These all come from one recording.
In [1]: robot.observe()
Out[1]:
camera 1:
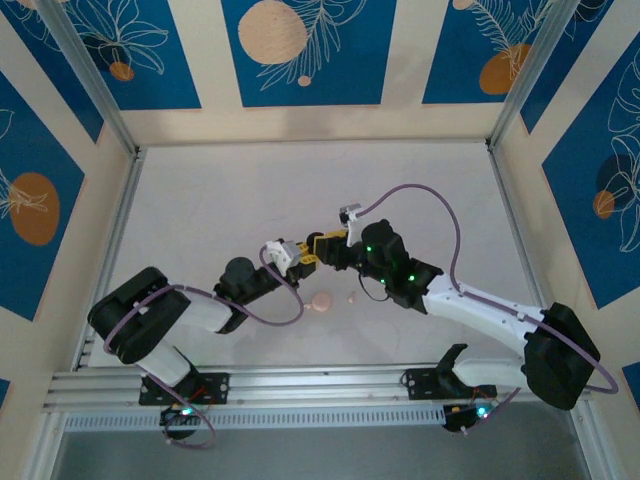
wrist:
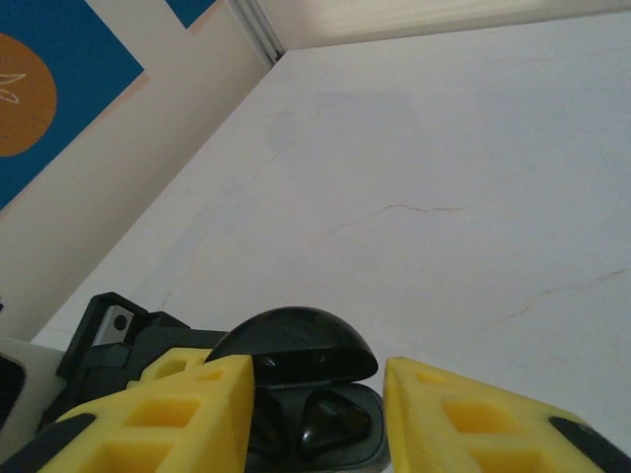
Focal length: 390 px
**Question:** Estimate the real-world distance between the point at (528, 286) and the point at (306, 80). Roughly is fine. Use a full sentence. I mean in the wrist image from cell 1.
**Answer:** Measured point to point, the point at (528, 286) and the point at (306, 80) are 490 mm apart.

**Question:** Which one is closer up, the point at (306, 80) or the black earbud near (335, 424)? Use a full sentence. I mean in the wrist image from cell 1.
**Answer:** Measured from the camera, the closer of the point at (306, 80) and the black earbud near (335, 424) is the black earbud near (335, 424).

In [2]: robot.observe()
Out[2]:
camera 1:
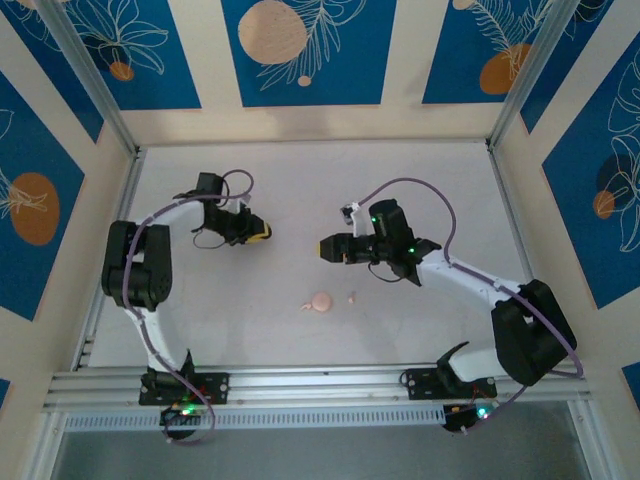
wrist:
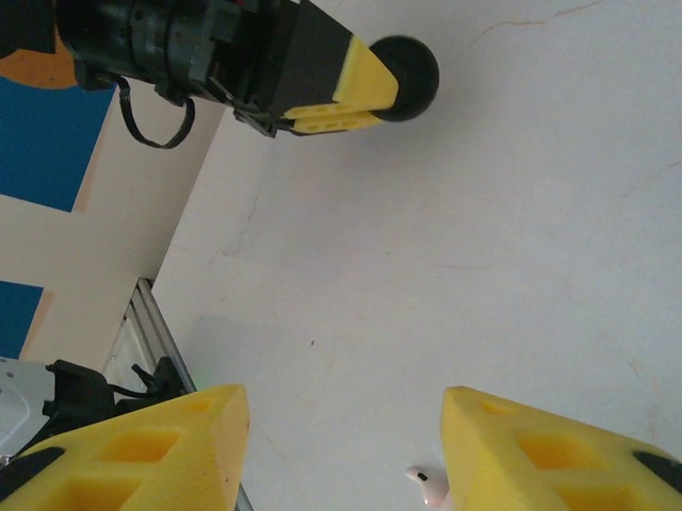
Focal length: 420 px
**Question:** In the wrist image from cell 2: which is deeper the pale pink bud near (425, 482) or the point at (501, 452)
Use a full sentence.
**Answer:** Between the point at (501, 452) and the pale pink bud near (425, 482), the one that lies farther from the camera is the pale pink bud near (425, 482).

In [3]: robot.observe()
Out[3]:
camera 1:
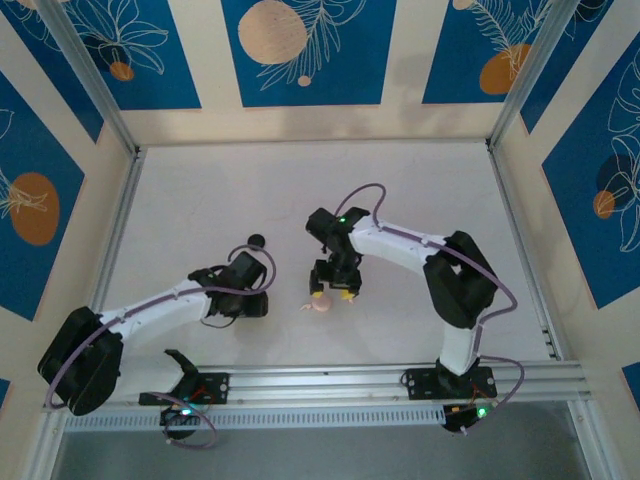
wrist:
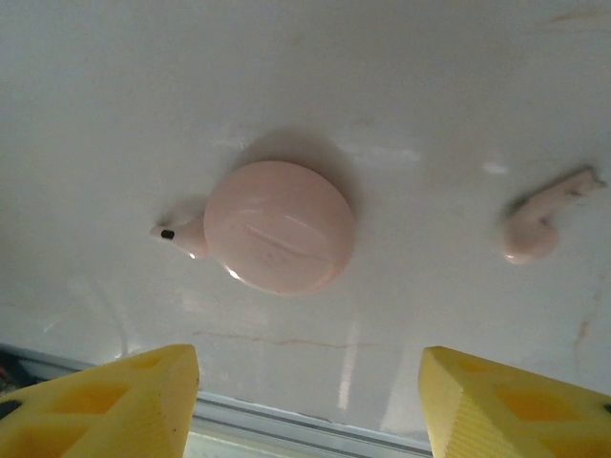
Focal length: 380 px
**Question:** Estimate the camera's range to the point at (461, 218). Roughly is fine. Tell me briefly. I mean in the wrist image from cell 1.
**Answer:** The point at (461, 218) is at a depth of 339 mm.

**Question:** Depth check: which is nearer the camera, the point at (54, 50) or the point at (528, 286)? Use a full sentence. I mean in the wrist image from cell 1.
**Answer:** Looking at the point at (54, 50) and the point at (528, 286), the camera sits closer to the point at (528, 286).

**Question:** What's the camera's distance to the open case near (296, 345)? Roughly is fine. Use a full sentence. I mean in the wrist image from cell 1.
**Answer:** Measured from the camera, the open case near (296, 345) is 92 mm away.

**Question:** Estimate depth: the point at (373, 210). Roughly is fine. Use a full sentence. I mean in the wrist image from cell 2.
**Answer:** The camera sees the point at (373, 210) at a depth of 322 mm.

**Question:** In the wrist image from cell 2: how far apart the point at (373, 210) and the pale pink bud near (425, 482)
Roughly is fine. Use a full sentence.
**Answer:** As the crow flies, the point at (373, 210) to the pale pink bud near (425, 482) is 187 mm.

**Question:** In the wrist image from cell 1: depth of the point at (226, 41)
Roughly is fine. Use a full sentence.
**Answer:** The z-distance from the camera to the point at (226, 41) is 727 mm.

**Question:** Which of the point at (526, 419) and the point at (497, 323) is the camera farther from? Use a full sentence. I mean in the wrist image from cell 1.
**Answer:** Between the point at (497, 323) and the point at (526, 419), the one that lies farther from the camera is the point at (497, 323).

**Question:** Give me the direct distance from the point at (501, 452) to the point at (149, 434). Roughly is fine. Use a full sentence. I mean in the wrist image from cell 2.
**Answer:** As the crow flies, the point at (501, 452) to the point at (149, 434) is 57 mm.

